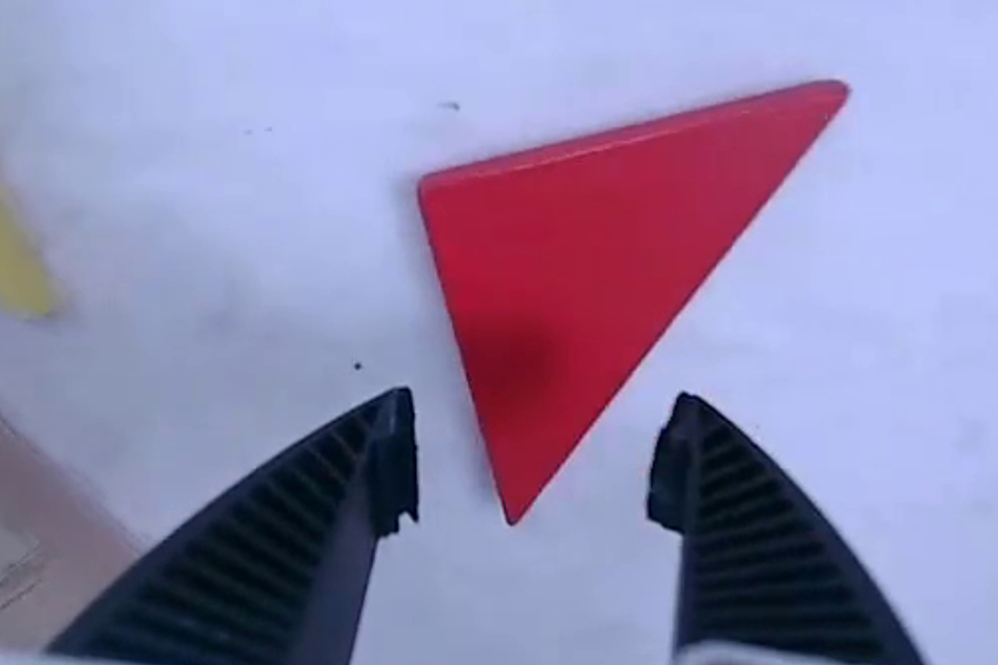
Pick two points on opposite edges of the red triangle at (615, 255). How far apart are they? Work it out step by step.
Physical span: about 4.3 cm
Edges: (491, 159), (682, 308)
Apparent span = sqrt((682 - 491)^2 + (308 - 159)^2) = 242 px
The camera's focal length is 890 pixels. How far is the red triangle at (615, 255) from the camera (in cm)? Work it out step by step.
Distance from the camera = focal length * physical span / apparent span = 890 * 4.3 / 242 = 15.8 cm
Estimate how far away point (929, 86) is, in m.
0.14
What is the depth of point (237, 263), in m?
0.16
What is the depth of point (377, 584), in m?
0.19
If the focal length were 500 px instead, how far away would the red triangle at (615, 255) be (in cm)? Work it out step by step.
Distance from the camera = focal length * physical span / apparent span = 500 * 4.3 / 242 = 8.9 cm
